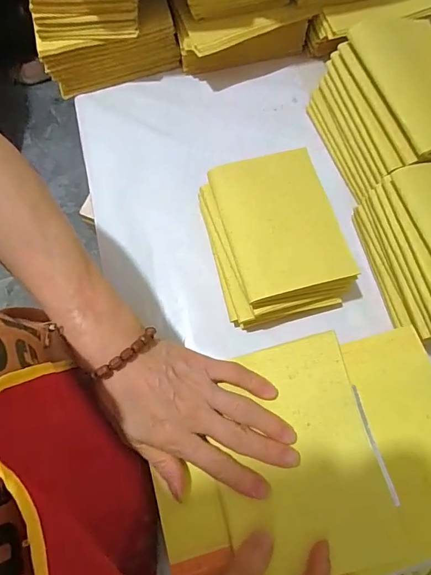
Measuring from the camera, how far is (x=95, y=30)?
18.81 inches

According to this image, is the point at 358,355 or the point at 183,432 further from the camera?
the point at 358,355

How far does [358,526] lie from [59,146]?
164.6cm

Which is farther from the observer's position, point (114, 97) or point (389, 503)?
point (114, 97)

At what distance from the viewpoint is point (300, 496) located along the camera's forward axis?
0.950ft

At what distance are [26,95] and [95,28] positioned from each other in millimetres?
1516

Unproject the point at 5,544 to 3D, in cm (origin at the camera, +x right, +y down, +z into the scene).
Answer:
(-8.4, 10.3, 16.2)

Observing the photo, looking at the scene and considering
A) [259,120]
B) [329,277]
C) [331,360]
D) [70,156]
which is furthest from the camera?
[70,156]

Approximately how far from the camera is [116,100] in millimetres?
539

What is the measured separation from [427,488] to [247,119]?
0.452 m

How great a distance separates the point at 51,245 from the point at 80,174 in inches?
52.82

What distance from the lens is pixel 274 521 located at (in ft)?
0.938

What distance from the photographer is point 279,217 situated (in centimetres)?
41.2

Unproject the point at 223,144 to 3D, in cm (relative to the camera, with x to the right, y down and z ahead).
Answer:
(1.0, -18.7, 52.9)

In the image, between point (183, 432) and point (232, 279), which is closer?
point (183, 432)

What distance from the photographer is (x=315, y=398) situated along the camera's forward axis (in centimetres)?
30.5

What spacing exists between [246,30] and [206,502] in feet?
1.660

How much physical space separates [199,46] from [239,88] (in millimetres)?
81

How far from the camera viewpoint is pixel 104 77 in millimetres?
538

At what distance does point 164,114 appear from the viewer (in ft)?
1.754

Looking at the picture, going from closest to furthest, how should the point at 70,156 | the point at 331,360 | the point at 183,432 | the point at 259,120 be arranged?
the point at 183,432, the point at 331,360, the point at 259,120, the point at 70,156

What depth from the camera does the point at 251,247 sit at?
405 mm

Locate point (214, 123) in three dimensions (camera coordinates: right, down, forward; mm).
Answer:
(-2, -218, 537)
